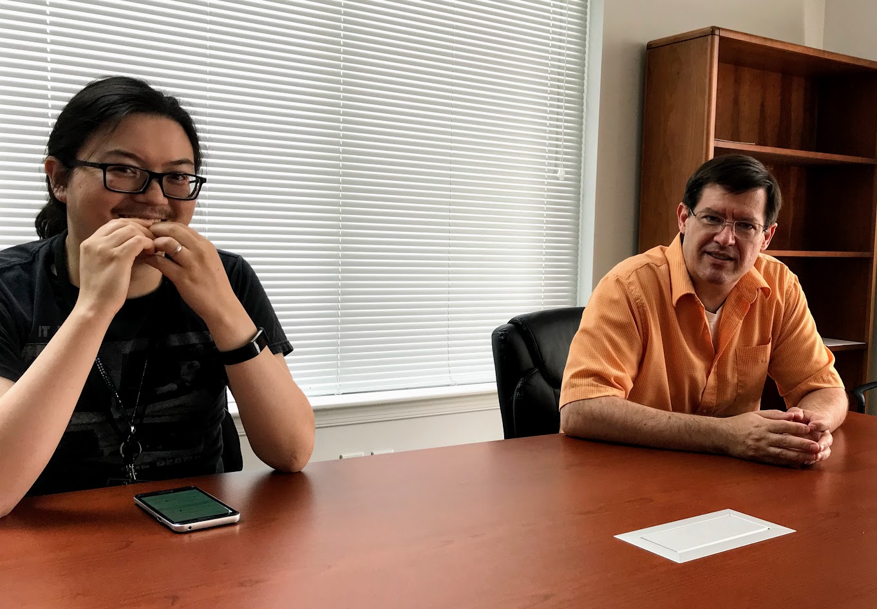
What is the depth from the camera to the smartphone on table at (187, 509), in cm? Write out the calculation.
Opposite edges: (134, 498), (240, 517)
Actual size across the line of sight: about 15.5 cm
Size in the image = sqrt((240 - 134)^2 + (517 - 498)^2) = 108 px
Focal length: about 780 px
Distance = focal length * actual size / size in the image = 780 * 15.5 / 108 = 111.9 cm
